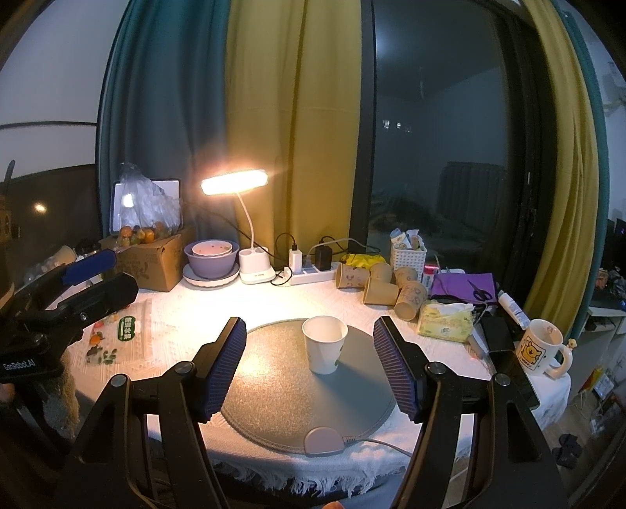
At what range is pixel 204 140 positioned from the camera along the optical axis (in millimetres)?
609

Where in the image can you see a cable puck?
(324, 441)

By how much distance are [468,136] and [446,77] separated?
10.22 inches

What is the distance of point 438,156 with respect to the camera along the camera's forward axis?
0.760m

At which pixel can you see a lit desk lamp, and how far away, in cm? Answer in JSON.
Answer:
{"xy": [235, 182], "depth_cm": 51.0}

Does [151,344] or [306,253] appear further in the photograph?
[306,253]

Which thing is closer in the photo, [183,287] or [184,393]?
[184,393]

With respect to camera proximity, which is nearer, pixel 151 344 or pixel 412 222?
pixel 151 344

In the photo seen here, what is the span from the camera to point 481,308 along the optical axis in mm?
487

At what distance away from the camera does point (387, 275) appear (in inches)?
25.25

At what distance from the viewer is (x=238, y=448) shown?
229 mm

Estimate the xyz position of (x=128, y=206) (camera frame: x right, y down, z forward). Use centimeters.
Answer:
(-52.3, -14.6, 54.1)

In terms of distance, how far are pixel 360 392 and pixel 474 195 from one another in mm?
919

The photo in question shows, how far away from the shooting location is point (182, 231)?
658 mm

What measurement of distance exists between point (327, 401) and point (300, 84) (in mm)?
720

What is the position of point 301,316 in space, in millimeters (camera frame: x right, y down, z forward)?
(-21, 137, 544)

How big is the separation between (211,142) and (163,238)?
0.307m

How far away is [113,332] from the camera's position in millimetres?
381

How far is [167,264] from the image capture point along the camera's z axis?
0.562 metres

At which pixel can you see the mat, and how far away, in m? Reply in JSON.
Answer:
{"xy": [274, 383], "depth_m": 0.346}
